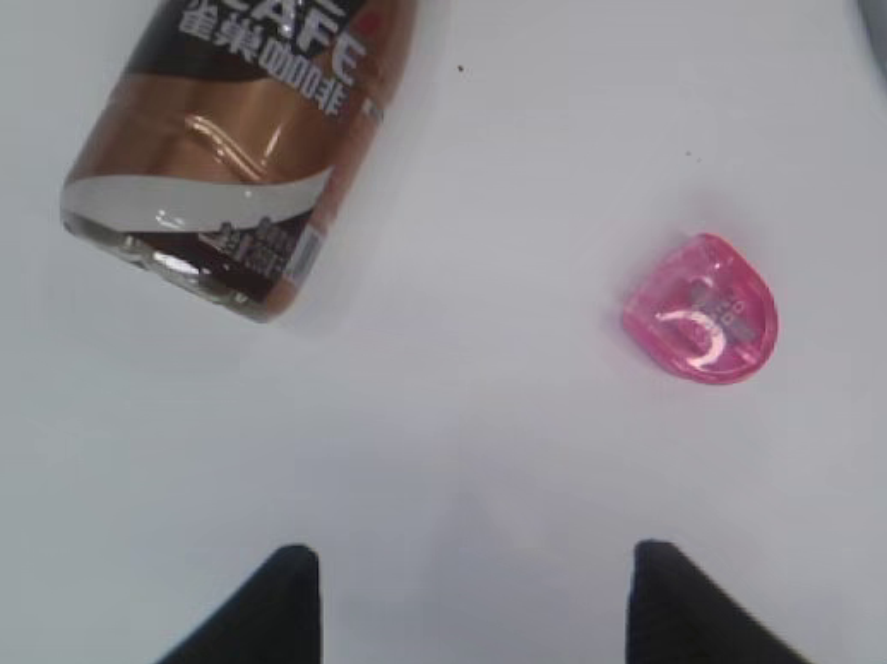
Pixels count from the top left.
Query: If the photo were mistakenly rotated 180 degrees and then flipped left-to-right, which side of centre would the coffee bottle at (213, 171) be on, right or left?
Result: left
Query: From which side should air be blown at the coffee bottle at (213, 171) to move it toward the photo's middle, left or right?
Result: left
